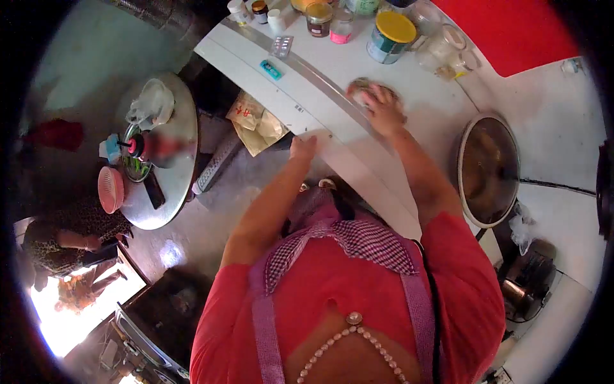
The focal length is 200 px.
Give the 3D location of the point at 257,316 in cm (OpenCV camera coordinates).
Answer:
(-5.7, 13.8, 17.3)

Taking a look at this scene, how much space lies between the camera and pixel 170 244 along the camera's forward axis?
4.115ft

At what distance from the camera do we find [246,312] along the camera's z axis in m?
0.179

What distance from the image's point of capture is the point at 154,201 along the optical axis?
25.35 inches

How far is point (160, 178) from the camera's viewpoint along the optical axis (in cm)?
63.2

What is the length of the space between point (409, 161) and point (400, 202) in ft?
0.489

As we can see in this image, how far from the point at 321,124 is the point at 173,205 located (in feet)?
2.157

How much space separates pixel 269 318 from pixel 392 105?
0.507m

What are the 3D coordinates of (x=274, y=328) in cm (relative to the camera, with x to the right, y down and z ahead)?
(-3.6, 14.3, 16.1)

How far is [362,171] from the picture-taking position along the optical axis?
50.8cm

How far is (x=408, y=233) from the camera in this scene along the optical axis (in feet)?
1.613

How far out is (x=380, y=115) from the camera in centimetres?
44.8

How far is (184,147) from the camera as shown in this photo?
2.046 ft

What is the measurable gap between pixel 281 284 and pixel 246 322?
0.062 metres

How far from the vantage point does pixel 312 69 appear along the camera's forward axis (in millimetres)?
478

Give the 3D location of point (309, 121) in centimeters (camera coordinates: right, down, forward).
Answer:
(-0.1, -17.7, 50.3)
